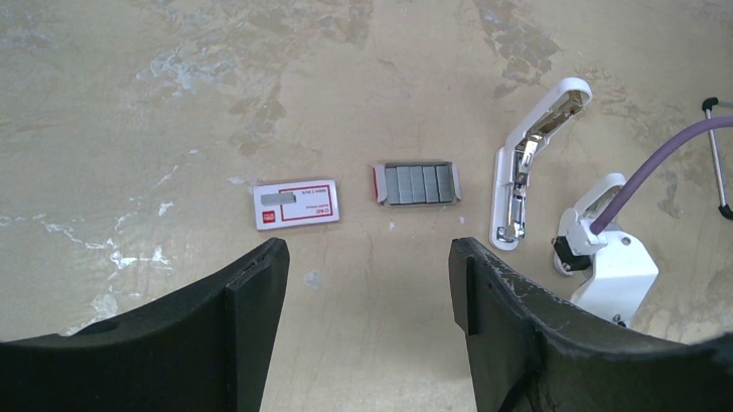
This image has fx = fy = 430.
Report fingertip-to-small grey block at (x=430, y=180) range. Answer: 27 centimeters
Looking at this frame, how far are the fingertips from the red-and-white box at (x=297, y=202)? Answer: 23 centimeters
